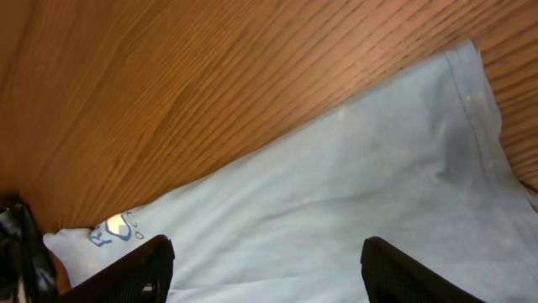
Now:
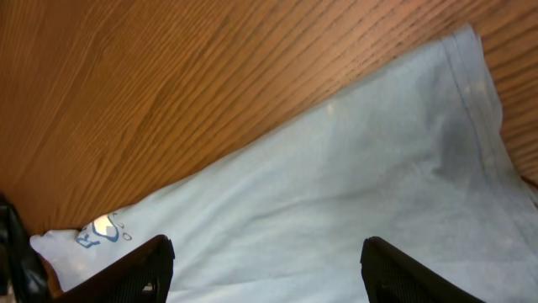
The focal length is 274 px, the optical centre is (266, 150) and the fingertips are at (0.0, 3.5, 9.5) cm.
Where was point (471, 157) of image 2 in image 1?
[472, 161]
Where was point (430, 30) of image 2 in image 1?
[434, 45]
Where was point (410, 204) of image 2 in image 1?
[415, 206]
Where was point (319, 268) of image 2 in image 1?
[325, 267]
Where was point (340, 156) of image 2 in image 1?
[349, 159]
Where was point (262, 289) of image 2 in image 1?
[269, 288]
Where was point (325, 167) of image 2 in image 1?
[334, 169]
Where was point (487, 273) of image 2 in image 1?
[487, 273]
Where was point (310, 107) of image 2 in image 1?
[322, 113]
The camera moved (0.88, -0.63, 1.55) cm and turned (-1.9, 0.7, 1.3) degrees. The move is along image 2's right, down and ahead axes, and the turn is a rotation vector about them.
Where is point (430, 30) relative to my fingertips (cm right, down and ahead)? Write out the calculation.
Same point in image 1: (434, 45)
Lens distortion: small
Corrected for the turn = (434, 45) rotated by (1.9, -0.7, -1.3) degrees = (429, 31)
Parallax in x = 429 - 430 = -1 px, too small to triangulate
Depth by eye ~ 17.4 cm
Right of the camera ~ 10.6 cm
Down from the camera ~ -7.7 cm
From the fingertips = (right, down, depth) - fingertips = (10.6, -7.7, 17.4) - (0.0, 3.5, 9.5) = (10.6, -11.2, 7.9) cm
Between the fingers? no
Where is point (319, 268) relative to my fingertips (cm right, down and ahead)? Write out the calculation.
Same point in image 1: (325, 267)
Lens distortion: small
Corrected for the turn = (325, 267) rotated by (1.9, -0.7, -1.3) degrees = (323, 255)
Parallax in y = 255 - 268 = -13 px
Pixels from centre = 255 - 150 = 105 px
Depth = (focal length * move down - pixels from centre * move ahead) / parallax = (274 * (-0.63) - 105 * 1.55) / (-13) = (-172.62 - 162.75) / (-13) = -335.37 / (-13) = 25.8 cm
Right of the camera = (x - centre x) * depth / focal length = (319 - 266) * 25.8 / 274 = 5.0 cm
Down from the camera = (y - centre y) * depth / focal length = (268 - 150) * 25.8 / 274 = 11.1 cm
From the fingertips = (right, down, depth) - fingertips = (5.0, 11.1, 25.8) - (0.0, 3.5, 9.5) = (5.0, 7.6, 16.3) cm
Between the fingers? no
